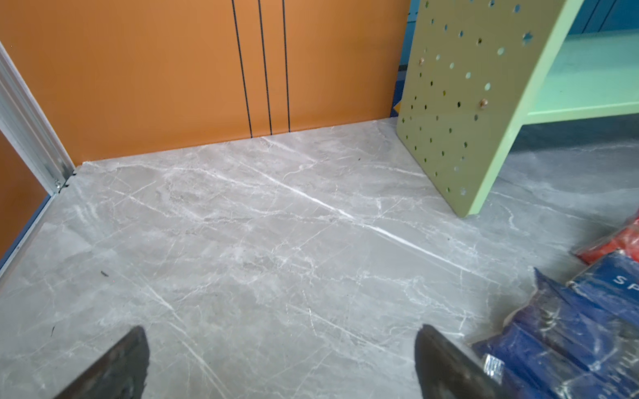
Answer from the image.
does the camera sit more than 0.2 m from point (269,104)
Yes.
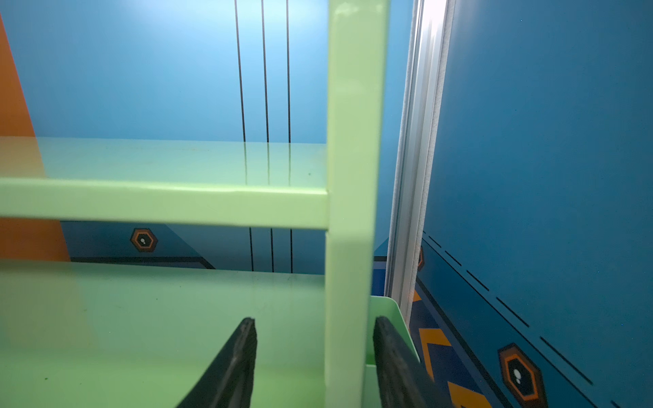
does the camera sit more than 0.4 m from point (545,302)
No.
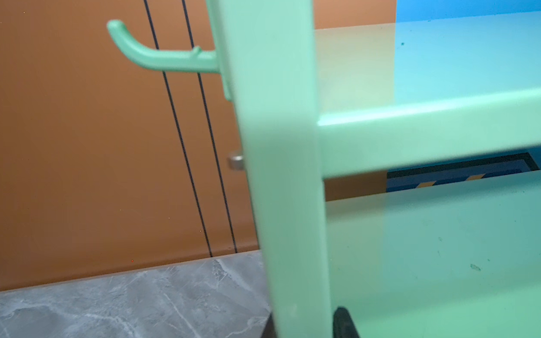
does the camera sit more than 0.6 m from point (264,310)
No.
